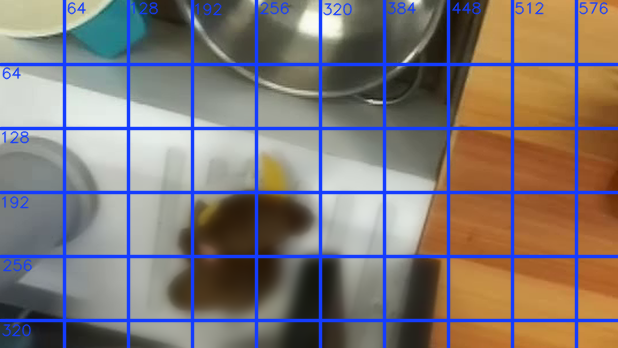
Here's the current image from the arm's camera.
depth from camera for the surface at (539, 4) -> 303mm
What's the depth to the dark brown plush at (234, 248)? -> 327mm
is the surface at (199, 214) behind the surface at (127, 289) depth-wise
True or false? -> false
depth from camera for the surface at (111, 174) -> 375mm
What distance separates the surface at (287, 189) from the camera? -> 359mm
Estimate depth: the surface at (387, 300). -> 369mm
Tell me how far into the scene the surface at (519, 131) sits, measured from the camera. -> 324mm
